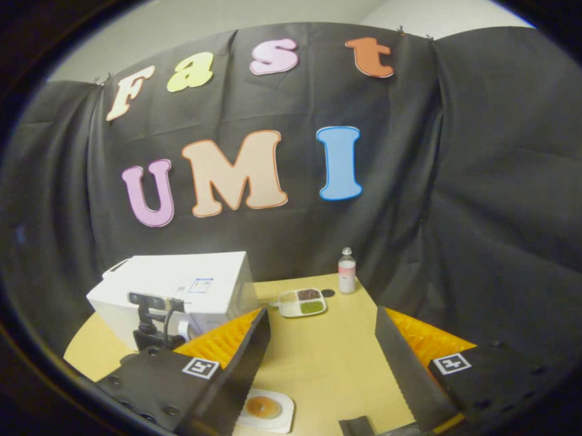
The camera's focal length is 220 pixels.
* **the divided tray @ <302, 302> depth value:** 68.0 cm.
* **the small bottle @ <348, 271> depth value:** 68.4 cm.
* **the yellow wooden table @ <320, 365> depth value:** 41.1 cm.
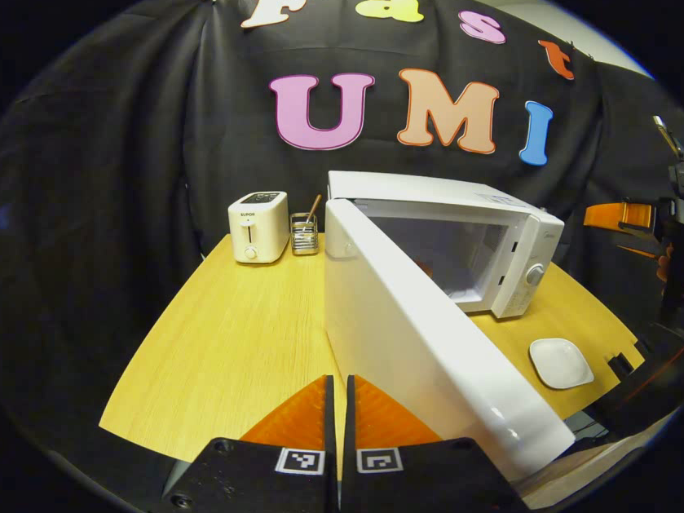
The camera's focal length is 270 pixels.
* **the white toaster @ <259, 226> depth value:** 58.1 cm.
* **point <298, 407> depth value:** 9.9 cm.
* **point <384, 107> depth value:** 65.4 cm.
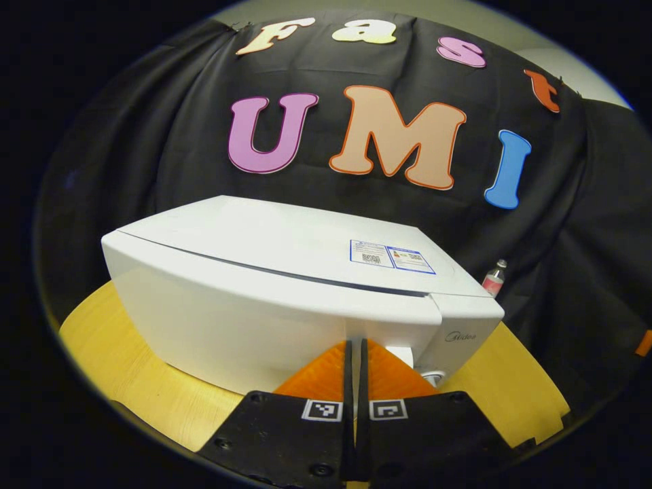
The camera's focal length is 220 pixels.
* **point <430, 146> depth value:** 47.7 cm.
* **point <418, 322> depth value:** 12.1 cm.
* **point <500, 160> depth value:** 42.7 cm.
